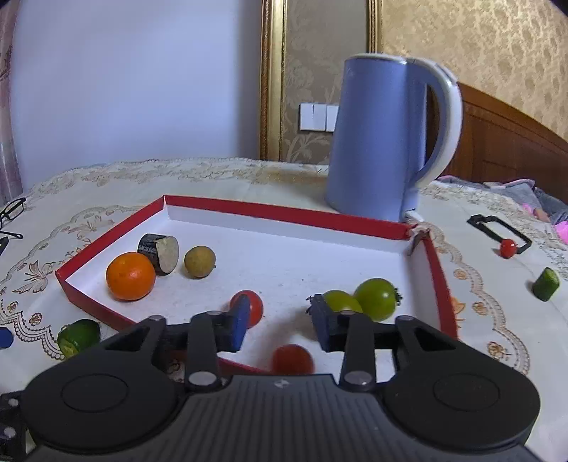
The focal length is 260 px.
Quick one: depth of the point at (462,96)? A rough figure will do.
around 76 cm
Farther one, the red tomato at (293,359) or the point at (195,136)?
the point at (195,136)
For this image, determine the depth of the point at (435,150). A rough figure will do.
around 27 cm
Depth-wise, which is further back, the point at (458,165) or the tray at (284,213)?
the point at (458,165)
